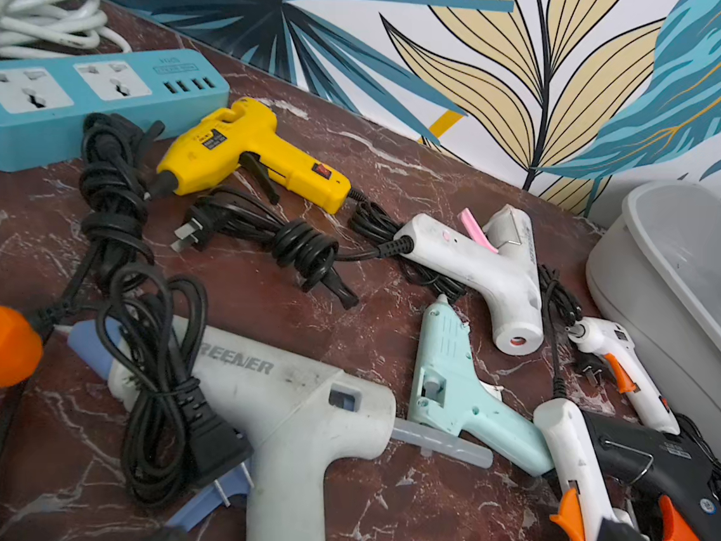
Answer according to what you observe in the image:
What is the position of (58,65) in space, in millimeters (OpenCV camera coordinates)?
(-188, -119, 291)

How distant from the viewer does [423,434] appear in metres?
0.247

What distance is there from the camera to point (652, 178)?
560 millimetres

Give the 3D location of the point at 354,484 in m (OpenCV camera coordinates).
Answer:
(-0.003, 0.116, 0.240)

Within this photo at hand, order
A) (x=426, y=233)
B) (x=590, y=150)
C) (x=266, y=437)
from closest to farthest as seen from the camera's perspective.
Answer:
1. (x=266, y=437)
2. (x=426, y=233)
3. (x=590, y=150)

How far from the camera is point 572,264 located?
479mm

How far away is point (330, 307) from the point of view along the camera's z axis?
0.307 meters

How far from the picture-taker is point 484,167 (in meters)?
0.552

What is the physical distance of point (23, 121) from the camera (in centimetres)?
25.8

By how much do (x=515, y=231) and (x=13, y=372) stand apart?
14.09 inches

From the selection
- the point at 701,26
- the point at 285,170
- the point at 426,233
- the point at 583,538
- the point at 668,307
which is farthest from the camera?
the point at 701,26

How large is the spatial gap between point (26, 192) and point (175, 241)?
3.23 inches

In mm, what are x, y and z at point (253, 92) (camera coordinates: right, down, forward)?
(-96, -151, 412)

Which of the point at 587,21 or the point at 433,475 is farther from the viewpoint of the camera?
the point at 587,21

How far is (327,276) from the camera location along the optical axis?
0.904 feet

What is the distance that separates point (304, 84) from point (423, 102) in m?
0.133

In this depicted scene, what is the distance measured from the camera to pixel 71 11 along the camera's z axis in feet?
1.139

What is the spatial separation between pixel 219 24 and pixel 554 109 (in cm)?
37.1

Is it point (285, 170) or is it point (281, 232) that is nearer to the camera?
point (281, 232)

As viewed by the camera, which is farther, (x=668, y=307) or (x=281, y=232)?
(x=668, y=307)

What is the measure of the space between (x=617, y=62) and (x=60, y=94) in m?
0.506

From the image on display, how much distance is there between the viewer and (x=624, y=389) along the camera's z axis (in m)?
0.362

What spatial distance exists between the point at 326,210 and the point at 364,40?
0.198 metres
